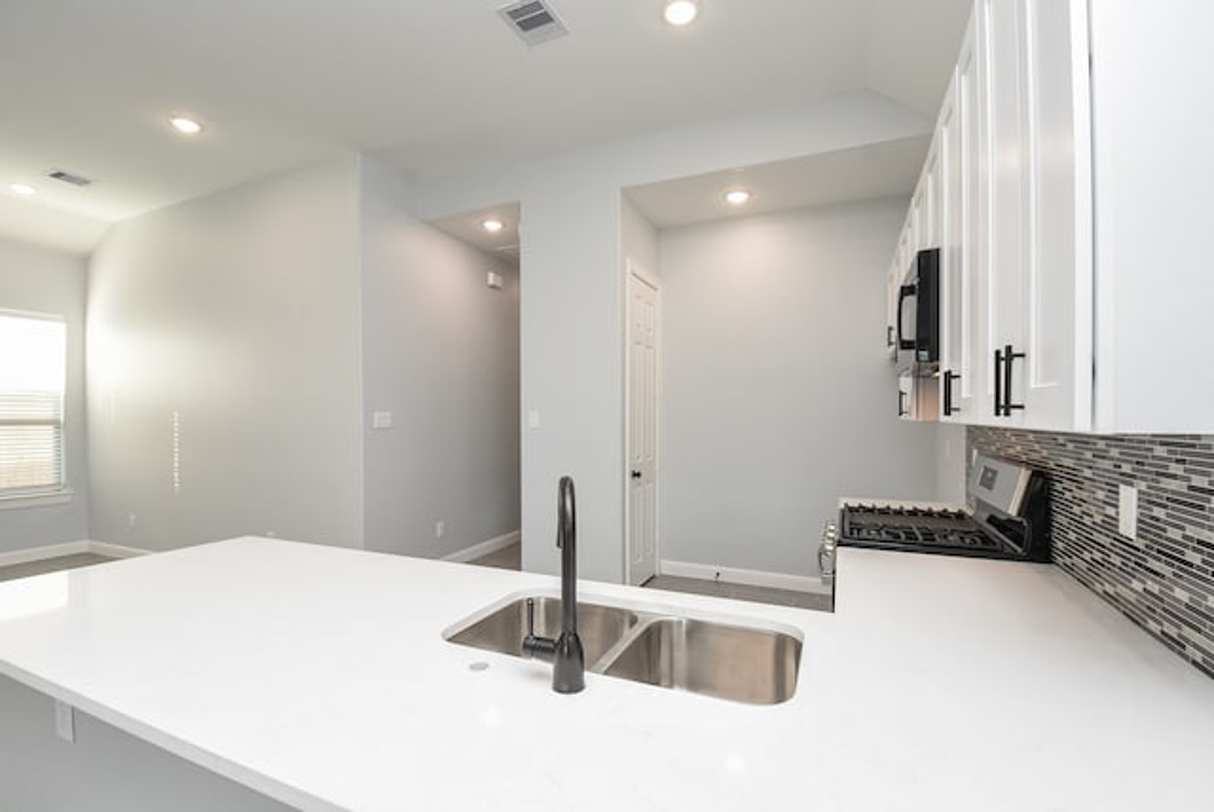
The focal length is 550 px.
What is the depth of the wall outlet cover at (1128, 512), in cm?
117.4
